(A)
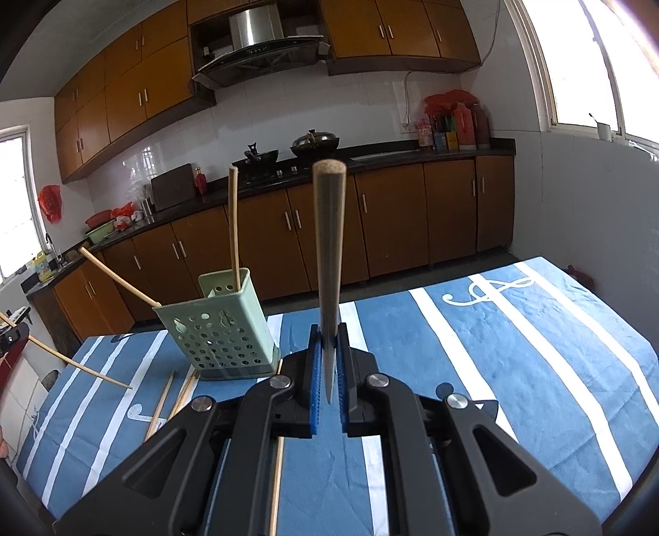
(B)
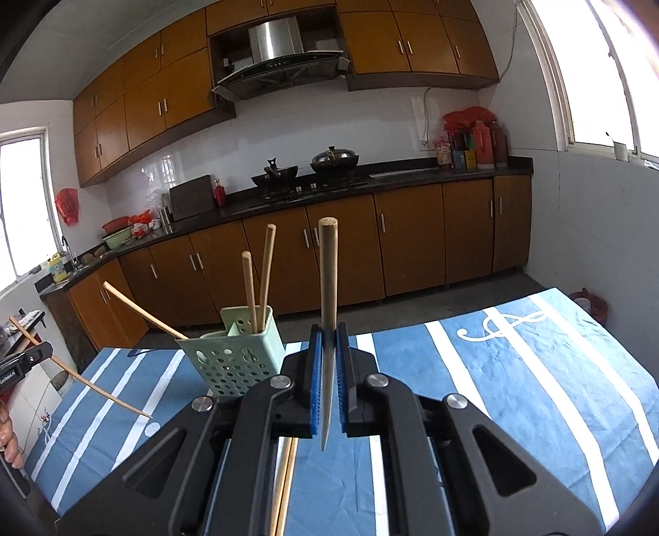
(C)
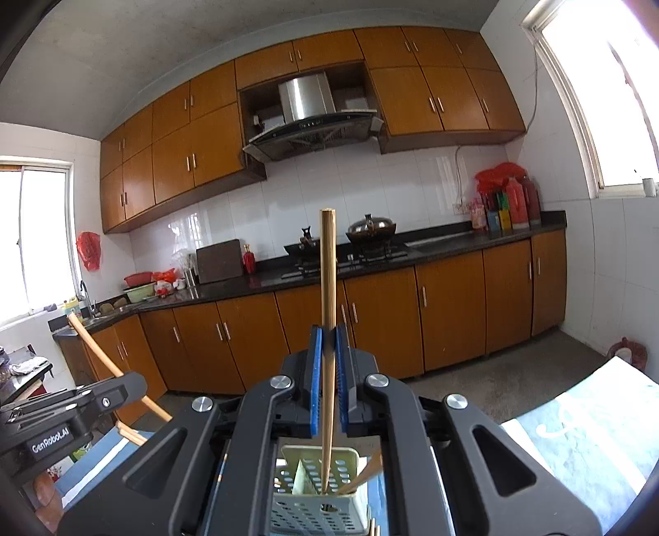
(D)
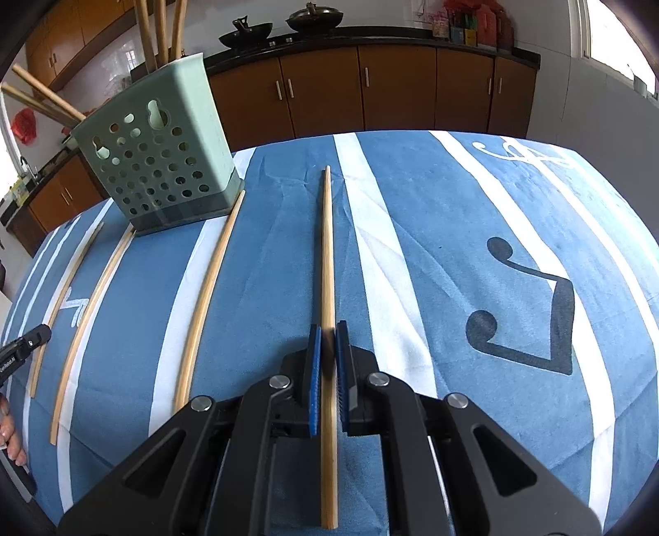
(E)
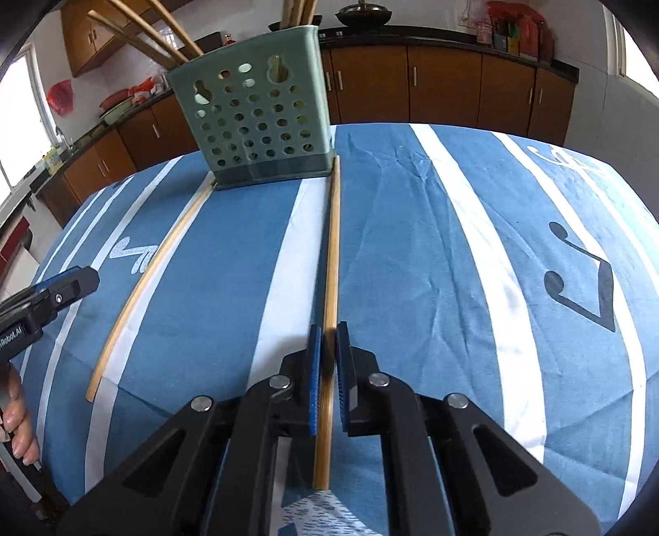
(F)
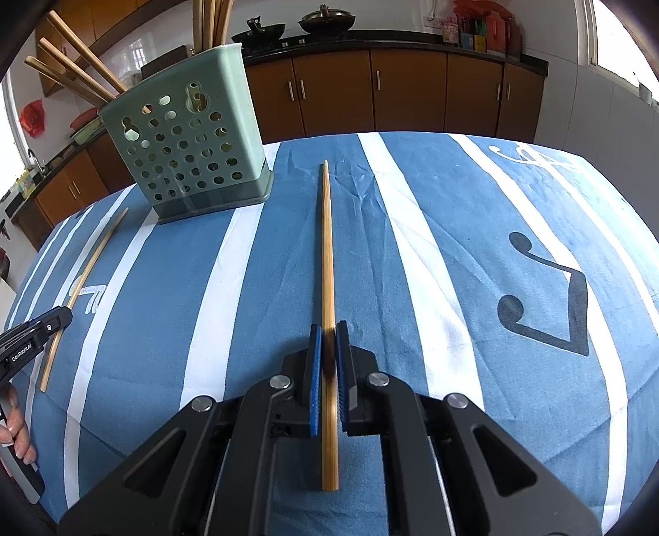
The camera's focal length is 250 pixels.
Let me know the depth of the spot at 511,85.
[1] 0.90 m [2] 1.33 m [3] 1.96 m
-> 1
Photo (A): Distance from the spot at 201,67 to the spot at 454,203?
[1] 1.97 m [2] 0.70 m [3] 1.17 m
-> 1
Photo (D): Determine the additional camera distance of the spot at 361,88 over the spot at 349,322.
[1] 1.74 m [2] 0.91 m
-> 2
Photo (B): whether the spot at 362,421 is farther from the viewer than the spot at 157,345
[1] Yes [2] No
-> 2
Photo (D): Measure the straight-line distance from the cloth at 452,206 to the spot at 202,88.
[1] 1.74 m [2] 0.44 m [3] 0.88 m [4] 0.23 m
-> 4
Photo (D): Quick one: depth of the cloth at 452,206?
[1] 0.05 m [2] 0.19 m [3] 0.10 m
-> 2
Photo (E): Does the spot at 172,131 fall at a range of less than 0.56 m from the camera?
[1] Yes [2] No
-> 2
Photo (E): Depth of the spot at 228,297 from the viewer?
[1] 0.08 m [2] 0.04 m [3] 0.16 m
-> 3
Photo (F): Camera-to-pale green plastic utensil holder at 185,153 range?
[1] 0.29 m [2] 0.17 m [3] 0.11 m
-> 2
